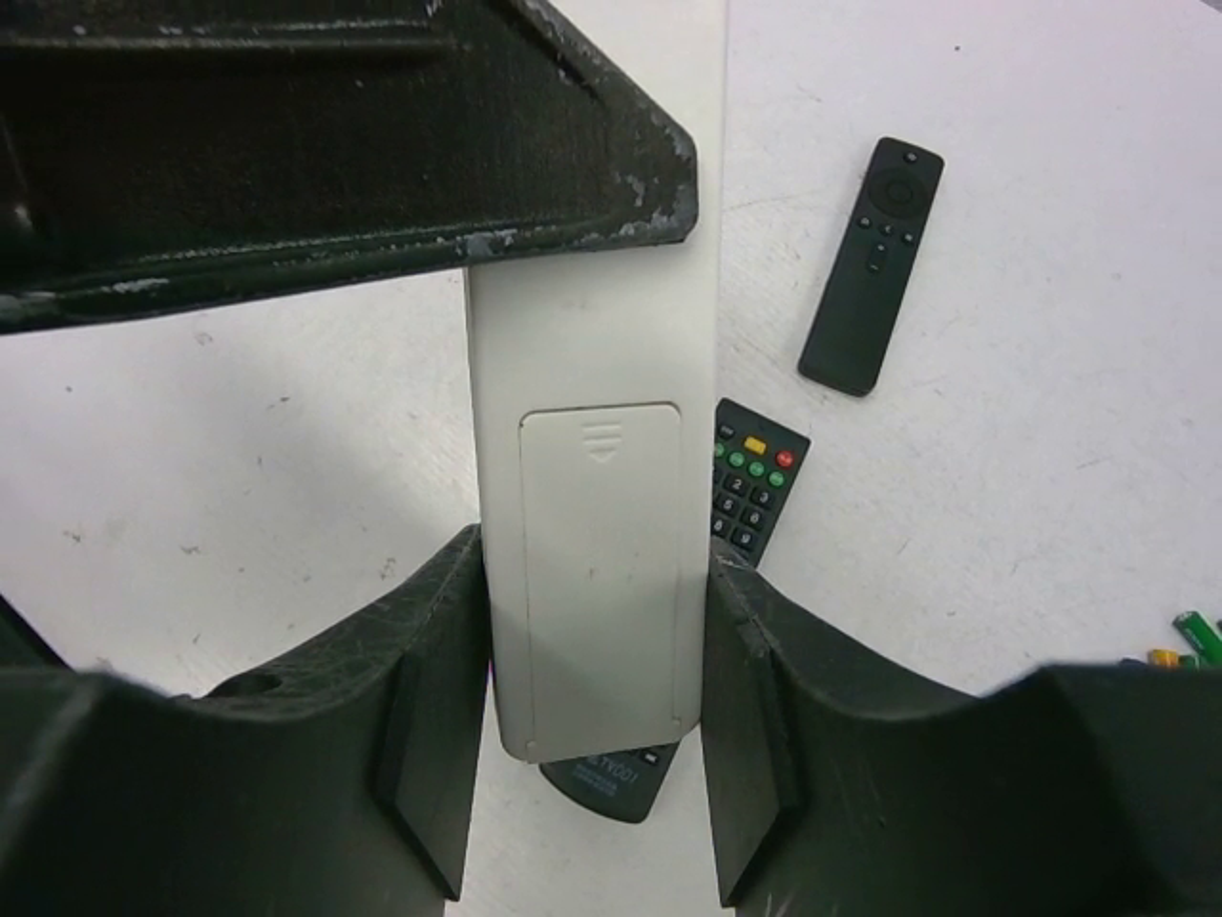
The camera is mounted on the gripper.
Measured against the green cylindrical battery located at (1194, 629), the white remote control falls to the left in the image.
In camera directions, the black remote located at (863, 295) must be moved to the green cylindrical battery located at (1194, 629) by 13.7 centimetres to the right, 15.9 centimetres down and 3.9 centimetres back.
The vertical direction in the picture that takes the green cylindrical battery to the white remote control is up.
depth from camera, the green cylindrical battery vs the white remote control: farther
